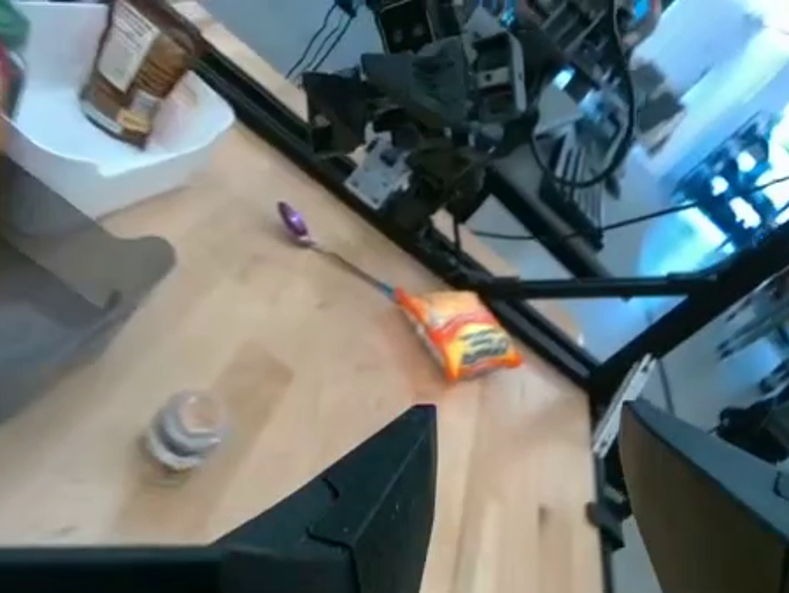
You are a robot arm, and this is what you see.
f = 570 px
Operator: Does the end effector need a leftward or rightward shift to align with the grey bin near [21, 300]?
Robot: left
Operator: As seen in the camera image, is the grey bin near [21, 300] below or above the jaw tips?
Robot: above
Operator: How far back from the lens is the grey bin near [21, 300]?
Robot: about 35.5 cm
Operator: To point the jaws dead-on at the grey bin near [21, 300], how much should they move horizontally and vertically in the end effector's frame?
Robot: 29.6 cm to the left and 5.3 cm down
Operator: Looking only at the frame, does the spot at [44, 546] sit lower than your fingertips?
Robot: yes
